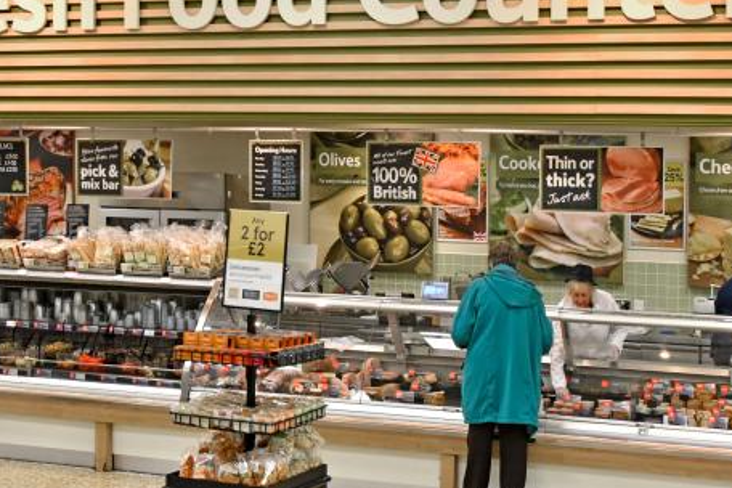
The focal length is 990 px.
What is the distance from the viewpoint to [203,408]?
4.22 metres

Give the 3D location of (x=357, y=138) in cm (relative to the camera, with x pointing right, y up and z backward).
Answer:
(-9, 109, -1036)

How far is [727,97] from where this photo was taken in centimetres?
545

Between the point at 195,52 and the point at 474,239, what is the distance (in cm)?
434

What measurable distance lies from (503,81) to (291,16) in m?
1.40

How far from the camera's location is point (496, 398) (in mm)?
5367

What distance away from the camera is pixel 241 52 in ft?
21.0

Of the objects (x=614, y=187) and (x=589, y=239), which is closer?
(x=614, y=187)

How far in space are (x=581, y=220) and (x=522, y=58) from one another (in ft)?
13.8

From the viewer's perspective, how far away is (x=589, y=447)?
5.36 metres

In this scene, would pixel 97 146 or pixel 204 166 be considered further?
pixel 204 166

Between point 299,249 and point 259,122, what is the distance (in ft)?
13.2

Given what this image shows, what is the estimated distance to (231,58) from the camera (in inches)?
253

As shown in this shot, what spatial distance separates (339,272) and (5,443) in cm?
376

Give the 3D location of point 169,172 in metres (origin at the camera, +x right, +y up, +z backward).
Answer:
(-1.35, 0.49, -6.96)

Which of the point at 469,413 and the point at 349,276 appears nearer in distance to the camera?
the point at 469,413

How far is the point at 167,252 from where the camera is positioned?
268 inches

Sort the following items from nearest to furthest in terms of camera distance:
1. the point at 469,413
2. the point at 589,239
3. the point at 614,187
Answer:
the point at 469,413 → the point at 614,187 → the point at 589,239

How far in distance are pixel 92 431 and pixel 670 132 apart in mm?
4301

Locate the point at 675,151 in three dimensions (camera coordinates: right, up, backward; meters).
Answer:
(2.93, 0.88, -9.32)

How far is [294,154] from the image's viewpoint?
6706mm

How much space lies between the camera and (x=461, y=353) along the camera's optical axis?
20.8 feet

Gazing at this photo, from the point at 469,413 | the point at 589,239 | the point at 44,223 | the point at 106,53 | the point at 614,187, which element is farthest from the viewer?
the point at 44,223
